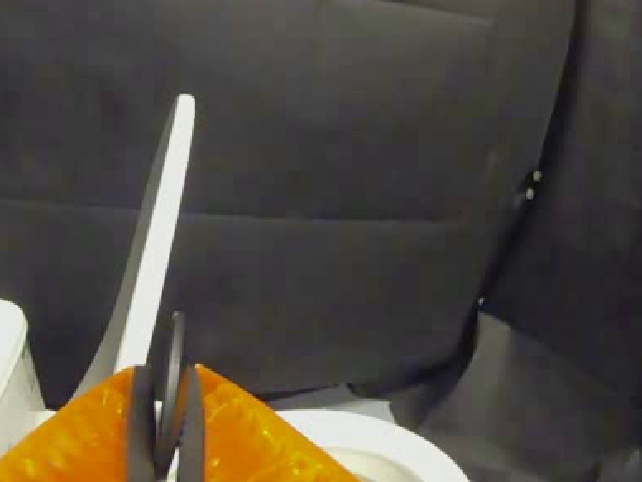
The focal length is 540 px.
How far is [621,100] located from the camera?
83.2 cm

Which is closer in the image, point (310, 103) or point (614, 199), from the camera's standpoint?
point (310, 103)

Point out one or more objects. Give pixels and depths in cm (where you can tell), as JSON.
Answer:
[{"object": "toilet lid", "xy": [162, 231]}, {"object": "toilet bowl", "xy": [411, 459], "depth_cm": 53.7}]

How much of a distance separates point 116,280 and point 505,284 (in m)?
0.743

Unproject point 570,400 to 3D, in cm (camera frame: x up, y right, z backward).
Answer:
(-37.6, 51.8, -96.9)

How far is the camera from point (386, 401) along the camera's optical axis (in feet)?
3.751

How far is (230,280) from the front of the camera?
2.727ft

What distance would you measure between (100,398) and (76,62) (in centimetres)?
62.8

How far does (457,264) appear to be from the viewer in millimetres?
991

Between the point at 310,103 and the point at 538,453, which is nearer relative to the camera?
the point at 310,103

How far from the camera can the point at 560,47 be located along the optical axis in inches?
33.72

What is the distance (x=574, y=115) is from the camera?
903mm

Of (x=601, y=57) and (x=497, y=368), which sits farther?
(x=497, y=368)

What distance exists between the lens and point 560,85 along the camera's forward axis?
90.0cm

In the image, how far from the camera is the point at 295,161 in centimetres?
76.7

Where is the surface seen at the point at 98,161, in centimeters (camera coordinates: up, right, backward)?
(11.9, -29.7, -67.7)

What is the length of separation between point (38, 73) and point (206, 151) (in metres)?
0.258

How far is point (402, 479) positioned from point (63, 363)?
60.3cm
